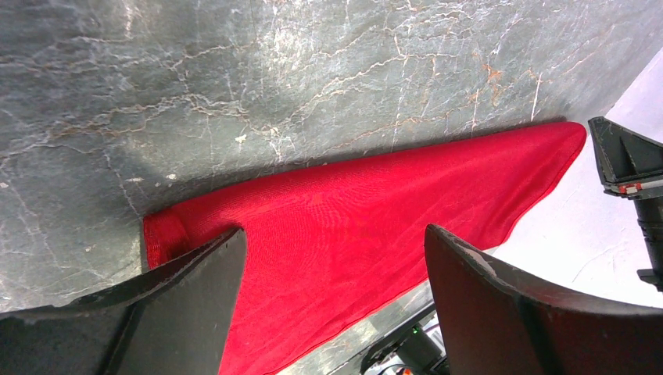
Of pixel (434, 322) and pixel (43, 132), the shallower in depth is pixel (43, 132).
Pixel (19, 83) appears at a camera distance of 3in.
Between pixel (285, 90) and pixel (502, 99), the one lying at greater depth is pixel (502, 99).
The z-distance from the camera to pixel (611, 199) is 23in.
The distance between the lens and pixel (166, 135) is 4in.
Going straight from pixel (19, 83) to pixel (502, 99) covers 10in.
